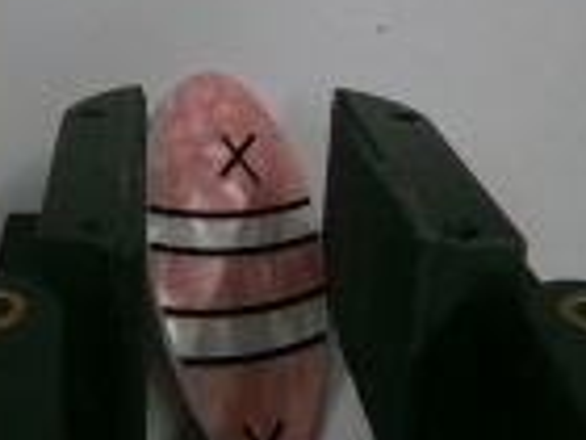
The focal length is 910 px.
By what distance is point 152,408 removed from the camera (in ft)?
0.303

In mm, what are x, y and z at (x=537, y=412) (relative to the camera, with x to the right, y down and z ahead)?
(16, 13, 65)

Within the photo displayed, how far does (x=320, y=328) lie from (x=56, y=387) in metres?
0.039

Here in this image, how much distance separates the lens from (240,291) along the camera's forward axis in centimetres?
9.2

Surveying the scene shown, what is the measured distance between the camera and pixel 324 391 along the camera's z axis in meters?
0.097

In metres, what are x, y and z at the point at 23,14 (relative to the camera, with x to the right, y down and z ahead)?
(-0.038, -0.029, 0.122)

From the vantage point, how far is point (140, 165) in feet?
0.288

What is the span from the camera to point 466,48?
0.133m

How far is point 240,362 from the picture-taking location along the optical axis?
9.0 cm

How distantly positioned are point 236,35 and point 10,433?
8.2 cm

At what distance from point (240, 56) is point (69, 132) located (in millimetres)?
41

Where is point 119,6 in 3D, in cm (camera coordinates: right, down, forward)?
(-2.5, -3.0, 12.5)

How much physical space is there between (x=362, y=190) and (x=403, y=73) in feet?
0.160

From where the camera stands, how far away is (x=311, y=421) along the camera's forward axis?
90 mm

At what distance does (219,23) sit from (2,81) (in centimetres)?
3.2

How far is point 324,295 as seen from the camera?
9.5 cm

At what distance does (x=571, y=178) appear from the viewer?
0.418 feet

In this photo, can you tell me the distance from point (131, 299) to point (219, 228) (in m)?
0.021
